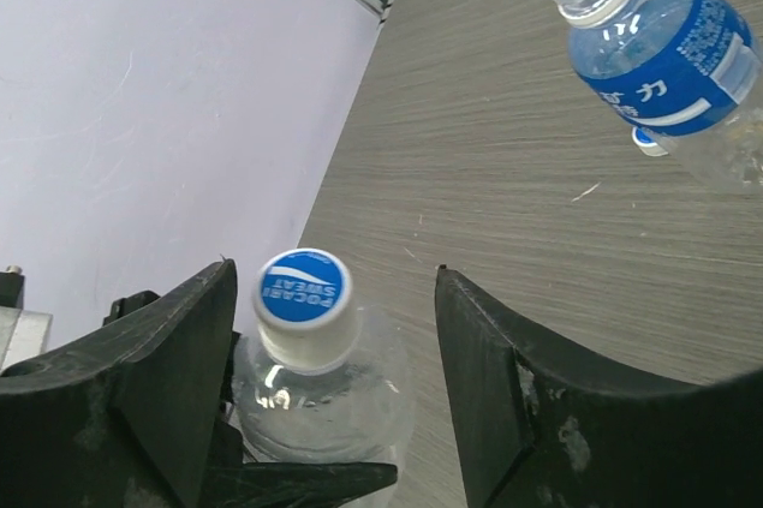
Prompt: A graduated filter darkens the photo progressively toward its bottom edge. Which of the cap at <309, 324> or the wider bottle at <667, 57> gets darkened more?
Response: the cap

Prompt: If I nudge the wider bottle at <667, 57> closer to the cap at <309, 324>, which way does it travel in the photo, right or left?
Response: left

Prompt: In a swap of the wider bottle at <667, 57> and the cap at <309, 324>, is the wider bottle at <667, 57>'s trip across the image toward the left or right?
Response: left

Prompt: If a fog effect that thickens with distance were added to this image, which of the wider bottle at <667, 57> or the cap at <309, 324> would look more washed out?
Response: the wider bottle

